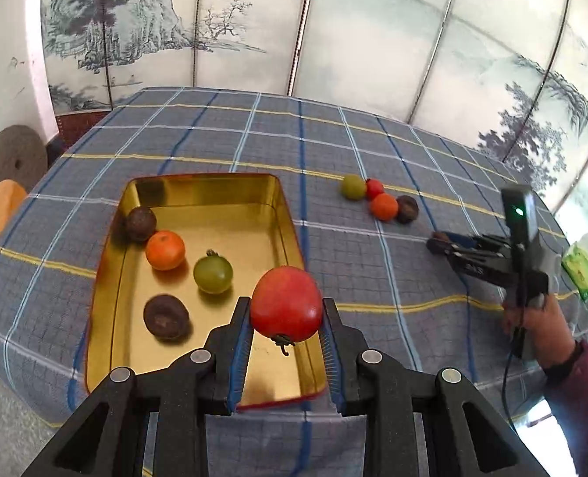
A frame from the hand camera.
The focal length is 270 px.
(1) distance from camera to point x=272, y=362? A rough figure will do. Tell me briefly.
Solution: Looks like 8 inches.
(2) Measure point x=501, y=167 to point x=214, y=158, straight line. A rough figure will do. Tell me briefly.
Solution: Around 35 inches, point to point.
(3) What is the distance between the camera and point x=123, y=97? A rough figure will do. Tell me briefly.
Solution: Depth: 41 inches.
